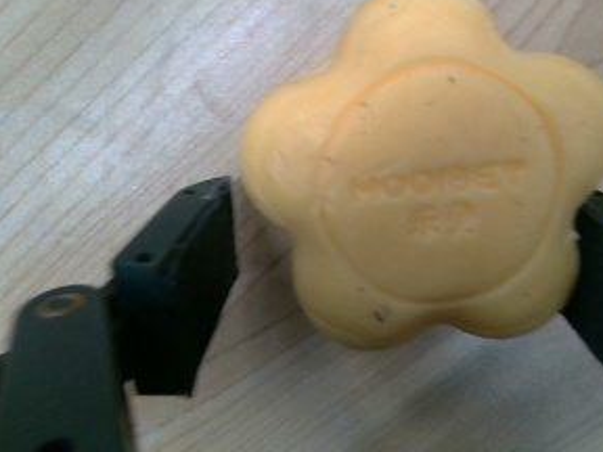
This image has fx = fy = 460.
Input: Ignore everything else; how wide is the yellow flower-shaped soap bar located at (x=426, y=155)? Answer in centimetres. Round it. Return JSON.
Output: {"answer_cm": 5}
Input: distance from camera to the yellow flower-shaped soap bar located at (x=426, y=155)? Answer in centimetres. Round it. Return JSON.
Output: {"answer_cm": 6}
